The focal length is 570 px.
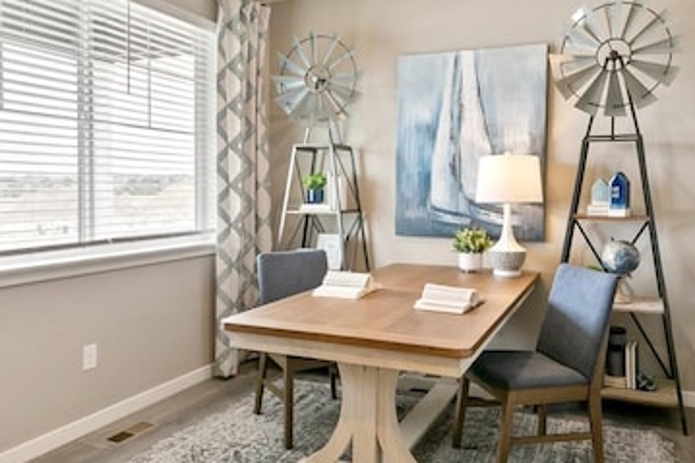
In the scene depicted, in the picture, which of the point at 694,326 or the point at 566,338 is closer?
the point at 566,338

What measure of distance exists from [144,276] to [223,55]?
1478 mm

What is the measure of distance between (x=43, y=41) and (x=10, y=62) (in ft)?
0.66

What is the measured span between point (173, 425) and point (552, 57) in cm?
298

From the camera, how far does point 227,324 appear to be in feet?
7.19

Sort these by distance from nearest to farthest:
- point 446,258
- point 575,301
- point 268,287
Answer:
1. point 575,301
2. point 268,287
3. point 446,258

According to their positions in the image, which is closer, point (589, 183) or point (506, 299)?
point (506, 299)

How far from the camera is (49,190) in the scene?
110 inches

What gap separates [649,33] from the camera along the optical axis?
3.03 meters

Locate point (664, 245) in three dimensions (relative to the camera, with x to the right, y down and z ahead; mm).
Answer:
(1816, 72, 3156)

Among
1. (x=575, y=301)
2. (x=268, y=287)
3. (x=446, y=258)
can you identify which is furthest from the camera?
(x=446, y=258)

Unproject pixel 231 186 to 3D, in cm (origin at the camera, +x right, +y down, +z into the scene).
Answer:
(-76, -31, 377)

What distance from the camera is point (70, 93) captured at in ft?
9.36

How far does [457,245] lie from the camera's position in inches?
130

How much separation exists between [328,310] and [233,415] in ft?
3.82

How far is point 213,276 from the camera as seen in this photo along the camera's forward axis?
3.80 metres

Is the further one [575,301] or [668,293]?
[668,293]

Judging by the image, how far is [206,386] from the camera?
3.65 metres

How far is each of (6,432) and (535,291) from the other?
110 inches

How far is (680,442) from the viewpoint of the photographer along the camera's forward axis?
9.03 feet

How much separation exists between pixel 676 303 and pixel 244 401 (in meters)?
2.52

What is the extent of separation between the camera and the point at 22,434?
270 centimetres

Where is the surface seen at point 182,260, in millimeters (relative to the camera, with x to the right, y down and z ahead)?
(-1001, 165, 3576)
